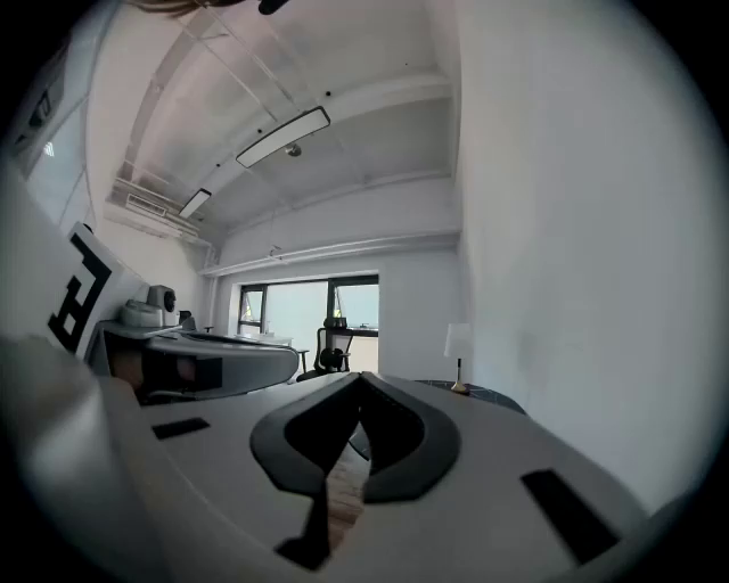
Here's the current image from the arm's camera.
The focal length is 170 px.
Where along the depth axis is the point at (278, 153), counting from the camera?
~203 cm
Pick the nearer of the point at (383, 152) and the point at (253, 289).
the point at (383, 152)
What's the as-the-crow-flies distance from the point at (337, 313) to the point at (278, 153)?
~277 cm
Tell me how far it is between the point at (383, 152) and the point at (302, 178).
~143 cm
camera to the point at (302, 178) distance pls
~257 cm
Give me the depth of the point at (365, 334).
~270 cm
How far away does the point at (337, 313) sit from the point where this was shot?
~294 cm
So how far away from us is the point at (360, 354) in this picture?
~268 cm
